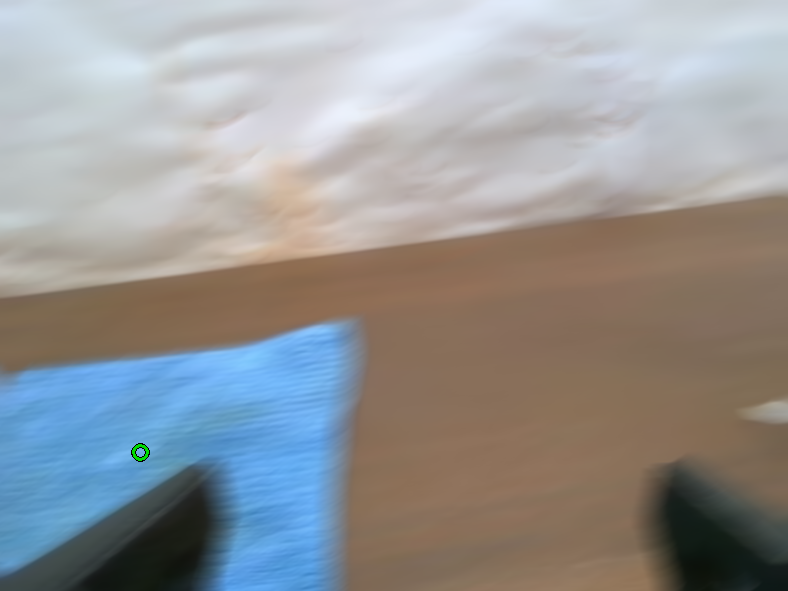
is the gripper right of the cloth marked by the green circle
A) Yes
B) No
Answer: A
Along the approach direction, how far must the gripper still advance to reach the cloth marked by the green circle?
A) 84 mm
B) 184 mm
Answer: B
